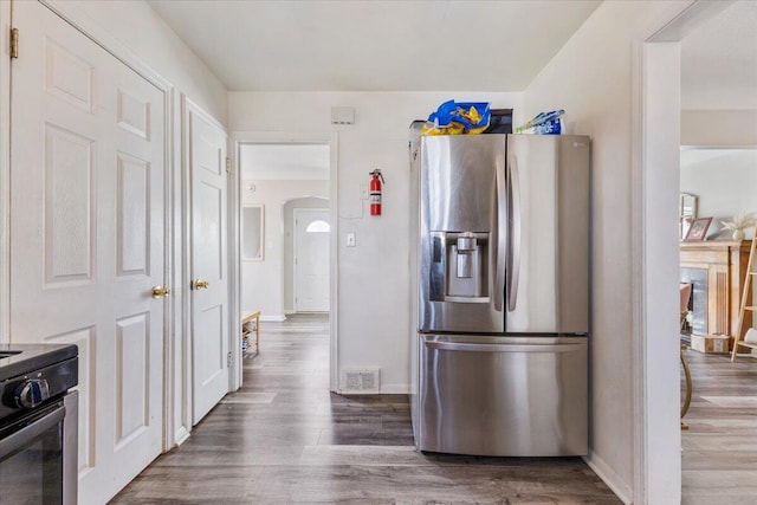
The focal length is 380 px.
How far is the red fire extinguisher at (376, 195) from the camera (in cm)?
295.9
